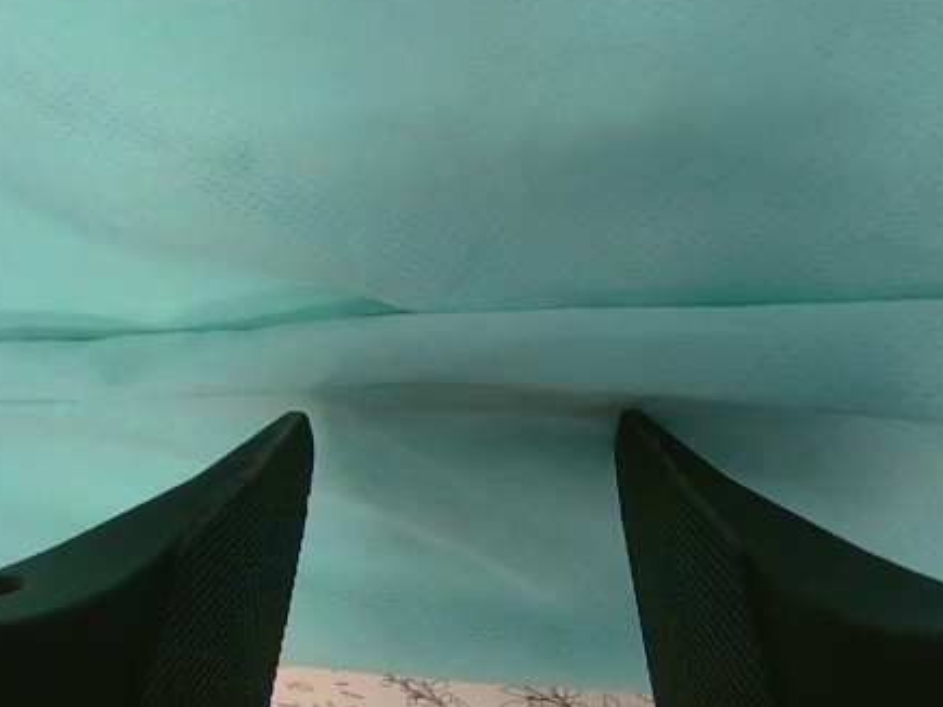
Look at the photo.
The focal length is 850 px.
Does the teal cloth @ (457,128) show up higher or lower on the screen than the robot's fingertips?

In the image, the teal cloth @ (457,128) appears higher than the robot's fingertips.

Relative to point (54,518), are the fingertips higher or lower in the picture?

In the picture, the fingertips appear higher than point (54,518).

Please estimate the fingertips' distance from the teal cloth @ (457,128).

Looks like 2.1 in.

